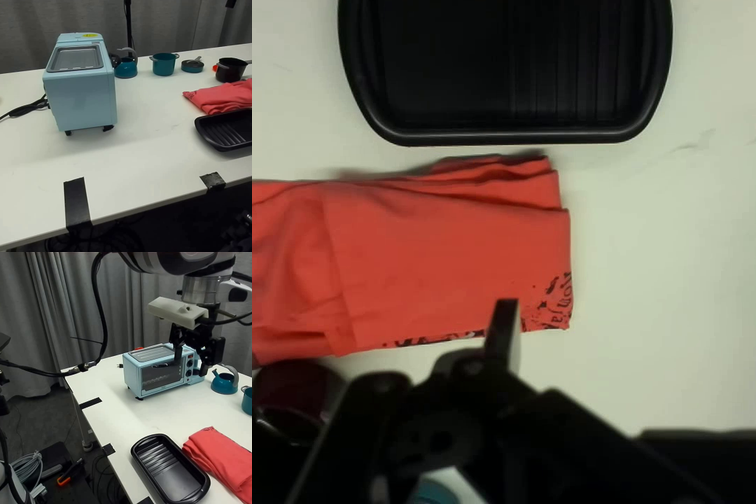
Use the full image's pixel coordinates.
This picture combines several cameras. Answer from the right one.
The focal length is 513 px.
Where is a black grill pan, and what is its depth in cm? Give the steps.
Pixel: (504, 134)
Edges: (344, 73), (668, 73)
Size in the image = 668 − 344 = 324 px
Real size ≈ 25.7 cm
Depth = focal length × real size ÷ size in the image = 513 × 25.7 ÷ 324 = 40.7 cm
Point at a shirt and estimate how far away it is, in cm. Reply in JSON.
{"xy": [441, 259], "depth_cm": 46.1}
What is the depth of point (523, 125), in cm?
43.3
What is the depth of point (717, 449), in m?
0.09
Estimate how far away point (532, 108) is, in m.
0.44
